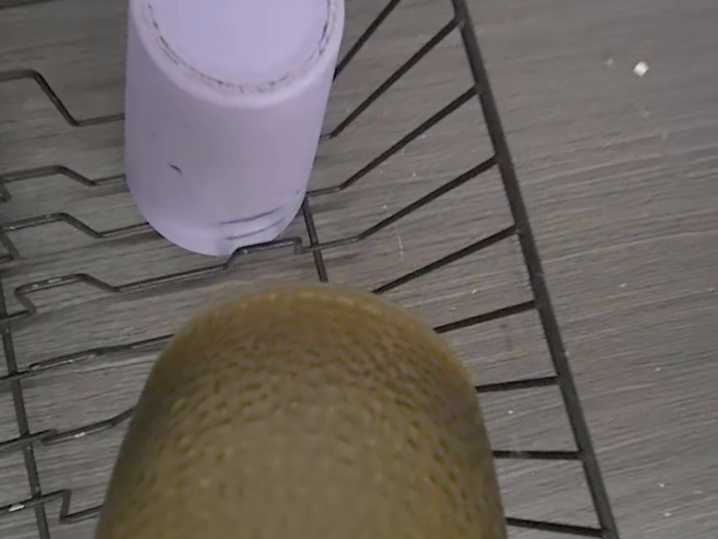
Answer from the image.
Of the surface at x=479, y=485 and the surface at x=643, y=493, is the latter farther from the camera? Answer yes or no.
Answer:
yes
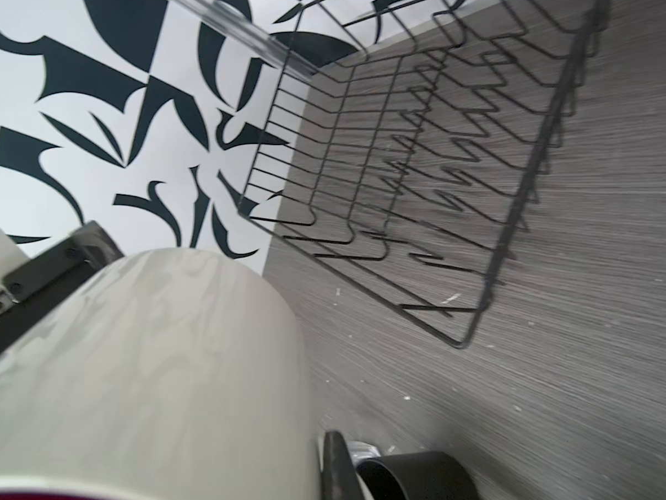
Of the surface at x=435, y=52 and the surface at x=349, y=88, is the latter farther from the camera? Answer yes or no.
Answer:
yes
